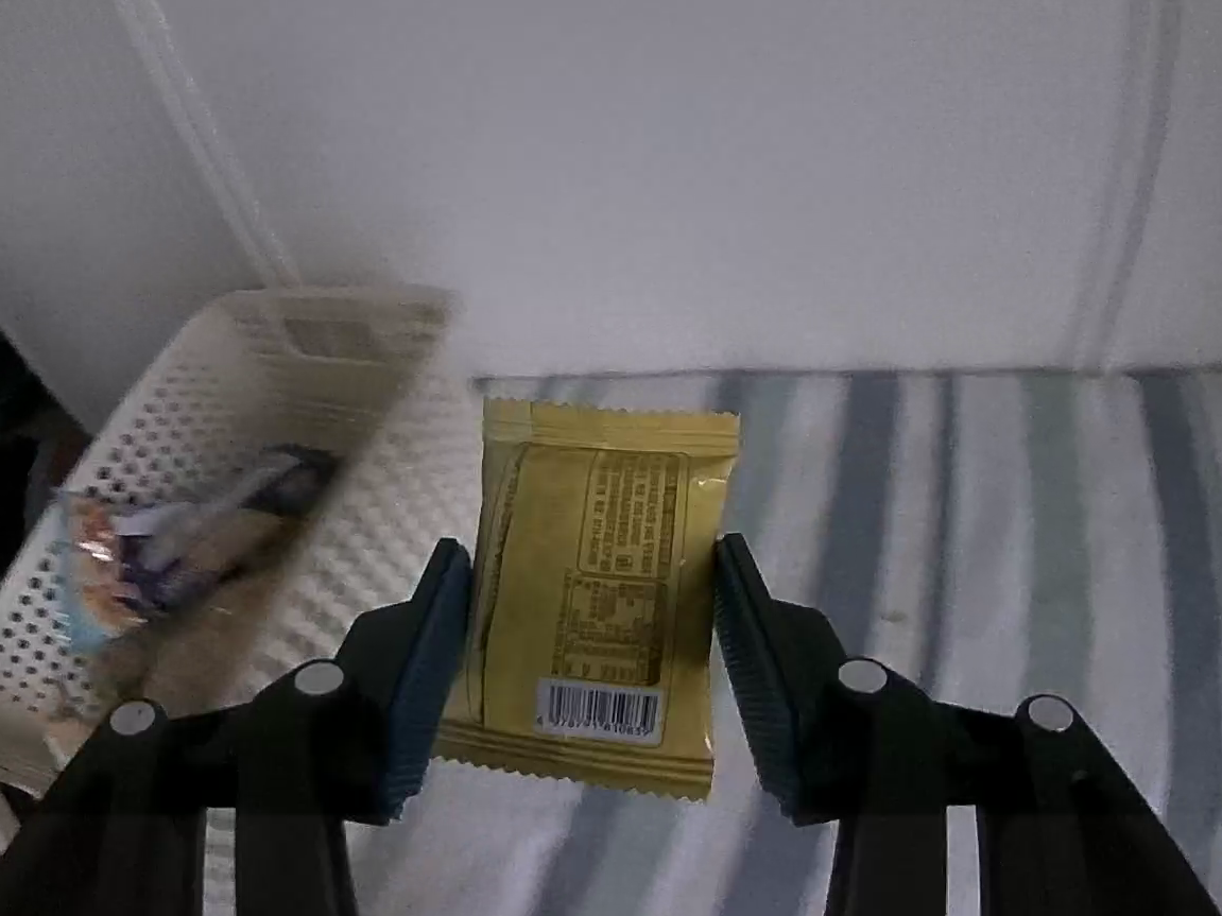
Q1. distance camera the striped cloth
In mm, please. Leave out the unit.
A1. 200

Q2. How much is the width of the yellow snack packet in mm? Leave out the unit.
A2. 39

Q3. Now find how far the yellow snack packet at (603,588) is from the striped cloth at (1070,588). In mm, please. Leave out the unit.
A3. 219

